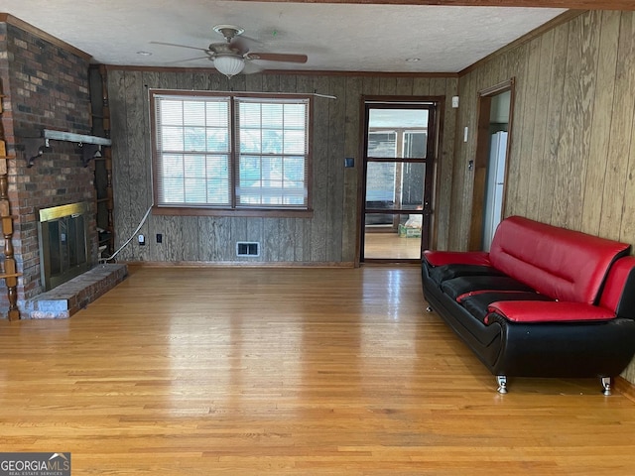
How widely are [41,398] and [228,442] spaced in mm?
1247

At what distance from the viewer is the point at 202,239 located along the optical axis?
6.00 metres

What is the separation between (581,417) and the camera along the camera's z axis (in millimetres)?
2512

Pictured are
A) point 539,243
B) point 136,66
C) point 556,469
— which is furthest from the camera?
point 136,66

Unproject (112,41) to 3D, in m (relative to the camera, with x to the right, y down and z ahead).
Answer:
(-2.03, -1.95, 4.45)

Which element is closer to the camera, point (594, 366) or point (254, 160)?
point (594, 366)

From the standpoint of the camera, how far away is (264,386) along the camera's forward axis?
9.22ft

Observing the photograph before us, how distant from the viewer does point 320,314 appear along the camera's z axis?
4.18 metres

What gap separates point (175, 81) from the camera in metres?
5.71

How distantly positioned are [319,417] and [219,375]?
82 centimetres

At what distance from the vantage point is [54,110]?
4527 mm

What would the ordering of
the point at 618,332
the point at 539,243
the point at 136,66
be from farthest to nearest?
the point at 136,66 > the point at 539,243 > the point at 618,332

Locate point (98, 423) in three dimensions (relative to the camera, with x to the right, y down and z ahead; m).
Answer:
(-1.16, 0.99, 2.38)

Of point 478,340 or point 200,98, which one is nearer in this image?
point 478,340

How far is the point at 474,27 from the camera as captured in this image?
3.85 metres

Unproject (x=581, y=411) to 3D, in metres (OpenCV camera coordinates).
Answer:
(1.52, 0.99, 2.58)

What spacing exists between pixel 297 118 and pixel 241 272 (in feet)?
7.00

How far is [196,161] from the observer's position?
232 inches

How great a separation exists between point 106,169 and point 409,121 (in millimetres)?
4004

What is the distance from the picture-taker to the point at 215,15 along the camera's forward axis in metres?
3.63

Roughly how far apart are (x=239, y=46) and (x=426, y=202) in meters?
3.42

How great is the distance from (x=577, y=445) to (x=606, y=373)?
0.65m

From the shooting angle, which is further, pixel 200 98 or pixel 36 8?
pixel 200 98
